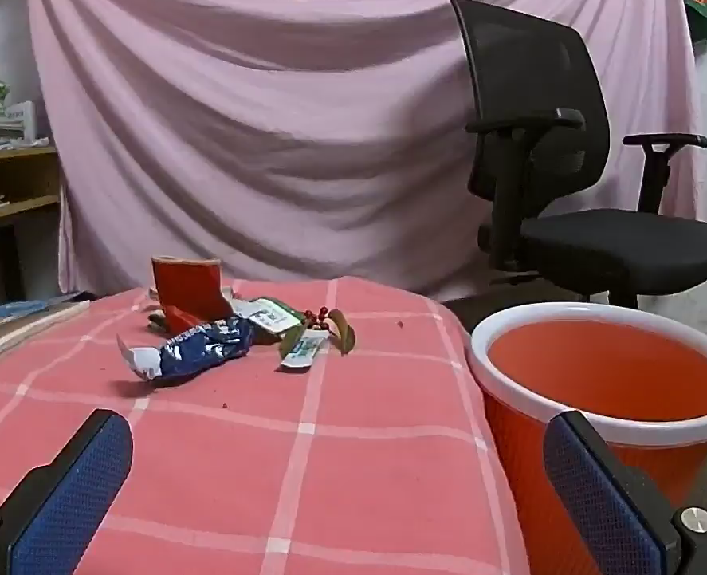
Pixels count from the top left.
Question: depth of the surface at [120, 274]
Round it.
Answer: 118 centimeters.

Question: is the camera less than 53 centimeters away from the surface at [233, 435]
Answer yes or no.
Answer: Yes.

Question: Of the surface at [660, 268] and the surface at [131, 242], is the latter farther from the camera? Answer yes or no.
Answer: Yes.

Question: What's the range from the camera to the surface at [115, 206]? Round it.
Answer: 116 centimeters.

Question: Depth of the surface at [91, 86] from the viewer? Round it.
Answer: 108 centimeters.

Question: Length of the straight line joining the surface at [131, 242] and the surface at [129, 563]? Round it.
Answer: 114 centimeters.

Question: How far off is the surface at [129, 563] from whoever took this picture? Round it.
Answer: 16 centimeters.

